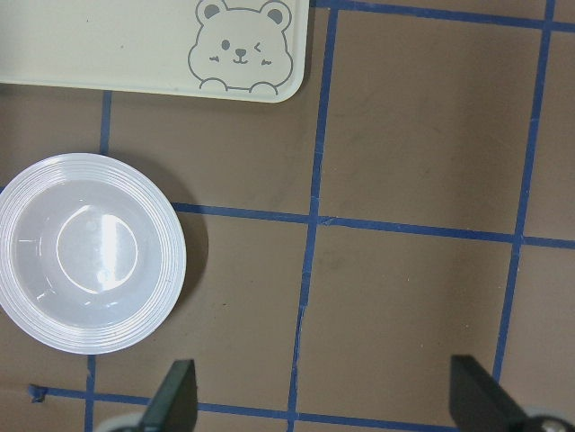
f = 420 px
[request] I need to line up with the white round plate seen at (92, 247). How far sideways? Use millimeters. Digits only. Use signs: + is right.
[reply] -240
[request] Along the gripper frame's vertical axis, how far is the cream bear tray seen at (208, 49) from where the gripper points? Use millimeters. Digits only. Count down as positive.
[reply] -208
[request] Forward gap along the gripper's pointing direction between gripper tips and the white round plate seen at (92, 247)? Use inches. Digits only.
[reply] 12.7
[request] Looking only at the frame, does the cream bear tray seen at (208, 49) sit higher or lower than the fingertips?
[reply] higher
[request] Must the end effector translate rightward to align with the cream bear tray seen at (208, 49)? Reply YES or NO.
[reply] NO
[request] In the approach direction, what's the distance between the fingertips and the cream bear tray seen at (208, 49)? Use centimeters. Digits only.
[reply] 32.8
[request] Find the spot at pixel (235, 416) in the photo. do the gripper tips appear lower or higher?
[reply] higher
